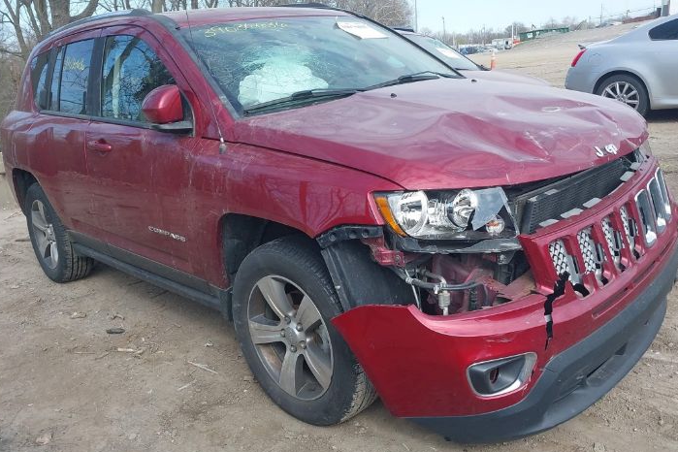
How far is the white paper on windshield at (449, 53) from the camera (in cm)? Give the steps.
Endpoints: (437, 52), (459, 53)
Real size ≈ 30.9 cm
Size in the image = √((459 - 437)² + (53 - 52)²) = 22 px
Focal length ≈ 660 px
Depth = focal length × real size / size in the image = 660 × 30.9 / 22 = 927.0 cm
